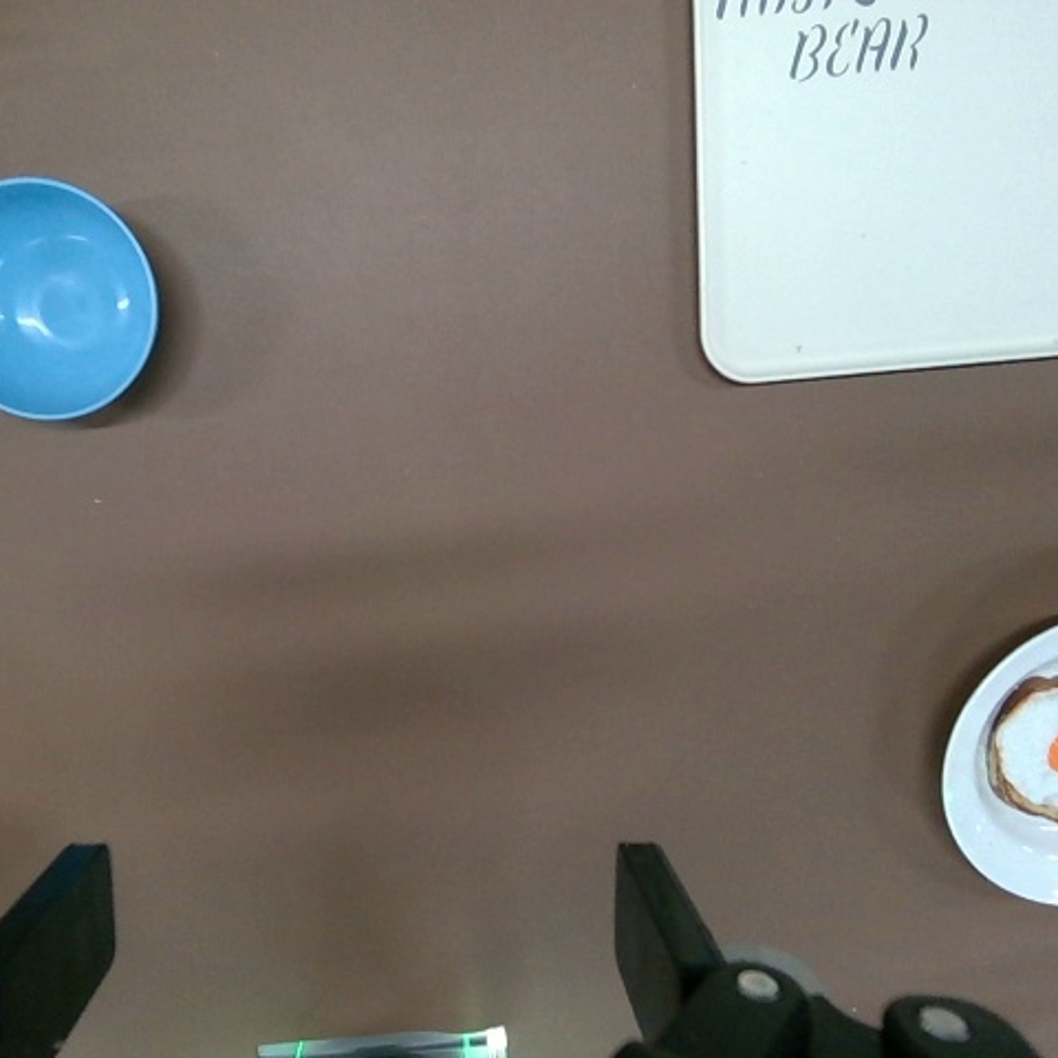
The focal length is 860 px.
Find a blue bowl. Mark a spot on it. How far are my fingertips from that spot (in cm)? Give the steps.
Where the fingertips would meet: at (367, 861), depth ≈ 16.4 cm
Blue bowl: at (40, 303), depth ≈ 52.3 cm
Ahead = object depth - fingertip depth = 52.3 - 16.4 = 35.9 cm
Right of the fingertips ≈ -22.4 cm
Down from the fingertips ≈ -20.8 cm
Total distance = √(ahead² + right² + down²) = √(35.9² + (-22.4)² + (-20.8)²) = 47.2 cm
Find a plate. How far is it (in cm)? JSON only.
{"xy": [1043, 860], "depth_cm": 60.5}
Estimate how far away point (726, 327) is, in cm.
54.5
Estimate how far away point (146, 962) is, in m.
0.64
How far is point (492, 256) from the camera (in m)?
0.54
